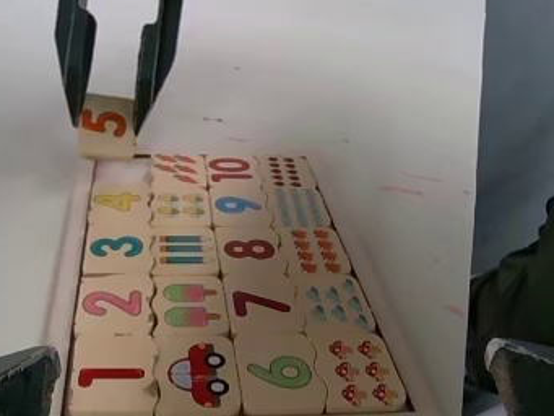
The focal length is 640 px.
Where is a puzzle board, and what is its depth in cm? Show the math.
Pixel: (221, 319)
Opposite edges: (50, 304), (381, 294)
Size in pixels = sqrt((381 - 50)^2 + (304 - 294)^2) = 331 px
Real size: about 13.0 cm
Distance from the camera = focal length * real size / size in pixels = 640 * 13.0 / 331 = 25.1 cm
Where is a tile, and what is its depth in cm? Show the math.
Pixel: (195, 371)
Opposite edges: (155, 378), (236, 374)
Size in pixels = sqrt((236 - 155)^2 + (378 - 374)^2) = 81 px
Real size: about 2.7 cm
Distance from the camera = focal length * real size / size in pixels = 640 * 2.7 / 81 = 21.3 cm
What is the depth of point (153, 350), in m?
0.22
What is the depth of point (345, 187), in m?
0.34
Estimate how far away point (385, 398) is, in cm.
20.9
